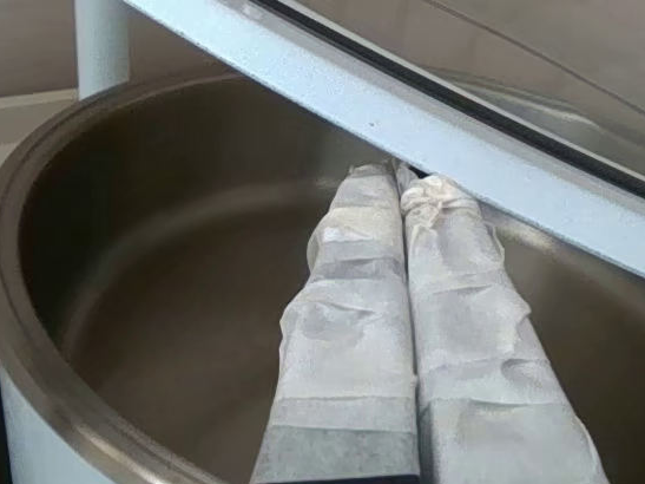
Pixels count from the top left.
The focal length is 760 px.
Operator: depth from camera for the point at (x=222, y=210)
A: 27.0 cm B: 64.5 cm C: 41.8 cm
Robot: C
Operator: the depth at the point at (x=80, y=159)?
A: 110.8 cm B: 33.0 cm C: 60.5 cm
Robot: B
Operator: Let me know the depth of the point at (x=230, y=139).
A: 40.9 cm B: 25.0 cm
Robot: A
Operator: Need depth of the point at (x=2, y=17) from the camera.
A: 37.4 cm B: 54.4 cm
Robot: B
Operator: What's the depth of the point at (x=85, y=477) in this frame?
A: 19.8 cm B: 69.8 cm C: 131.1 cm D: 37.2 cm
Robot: A
